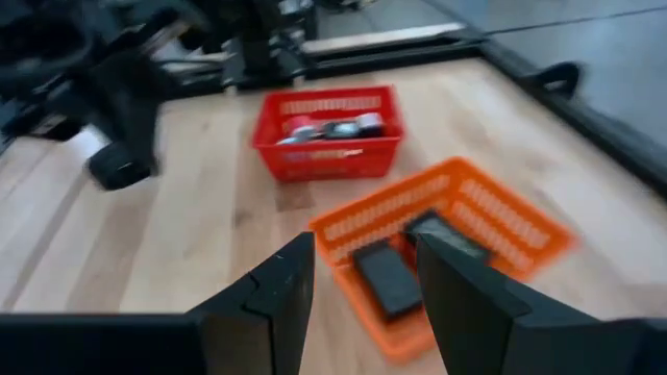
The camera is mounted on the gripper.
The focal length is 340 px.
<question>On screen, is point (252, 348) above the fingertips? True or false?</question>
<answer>false</answer>
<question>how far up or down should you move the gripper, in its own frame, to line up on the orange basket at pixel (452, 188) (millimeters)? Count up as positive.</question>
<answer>-50</answer>
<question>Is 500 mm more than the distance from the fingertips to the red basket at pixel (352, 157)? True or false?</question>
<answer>true</answer>
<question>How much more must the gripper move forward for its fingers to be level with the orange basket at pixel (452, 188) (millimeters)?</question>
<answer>189</answer>
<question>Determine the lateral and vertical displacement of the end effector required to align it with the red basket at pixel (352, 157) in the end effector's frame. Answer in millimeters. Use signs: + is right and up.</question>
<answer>[7, -35]</answer>
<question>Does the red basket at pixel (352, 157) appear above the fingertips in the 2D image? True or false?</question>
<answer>true</answer>
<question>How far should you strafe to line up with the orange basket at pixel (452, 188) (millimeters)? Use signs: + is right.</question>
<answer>95</answer>
